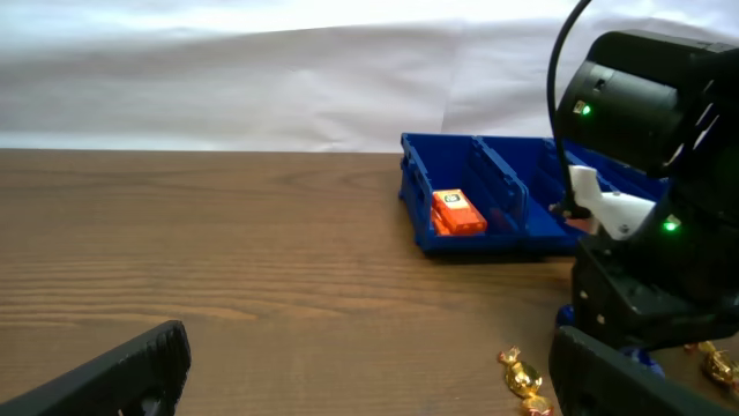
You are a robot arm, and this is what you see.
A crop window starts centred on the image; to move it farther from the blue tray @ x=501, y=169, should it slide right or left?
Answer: Left.
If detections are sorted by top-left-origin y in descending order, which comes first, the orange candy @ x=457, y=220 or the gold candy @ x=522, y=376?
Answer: The gold candy.
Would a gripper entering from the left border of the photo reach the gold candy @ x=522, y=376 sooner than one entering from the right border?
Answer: No.
